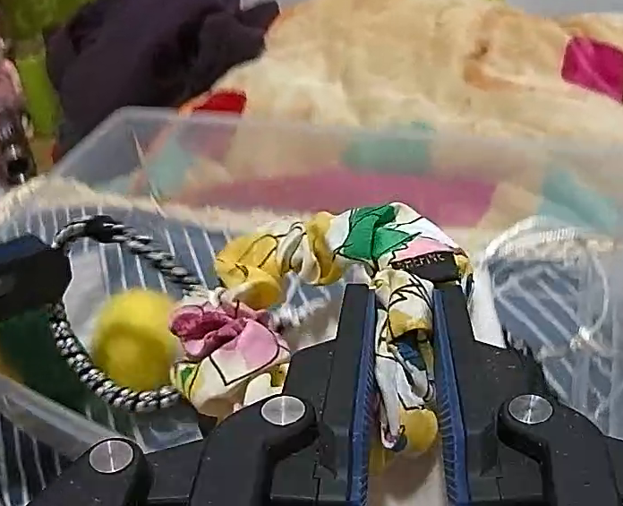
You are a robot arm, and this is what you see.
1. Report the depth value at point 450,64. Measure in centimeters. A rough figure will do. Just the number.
61
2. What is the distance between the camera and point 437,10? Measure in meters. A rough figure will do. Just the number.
0.65
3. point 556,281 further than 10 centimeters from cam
yes
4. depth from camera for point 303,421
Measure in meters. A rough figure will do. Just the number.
0.08
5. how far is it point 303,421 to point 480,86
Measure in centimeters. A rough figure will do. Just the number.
57
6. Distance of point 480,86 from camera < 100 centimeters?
yes
